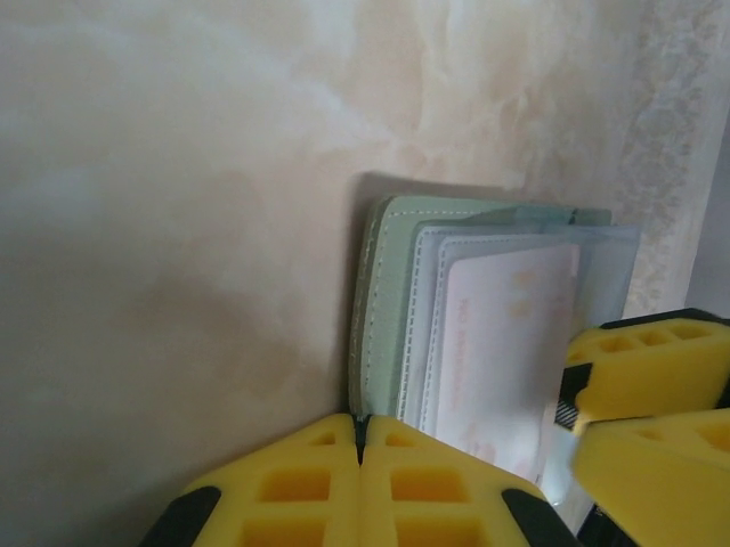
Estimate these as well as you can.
| point (335, 475) depth (from camera) | 6.7 cm. |
| spatial distance point (517, 114) to point (392, 75) | 5.3 cm. |
| point (392, 75) depth estimate | 8.4 cm. |
| point (31, 67) camera range | 4.6 cm. |
| depth order point (657, 170) vs point (653, 483) - farther | Point (657, 170). |
| distance point (653, 483) to point (407, 234) | 7.7 cm. |
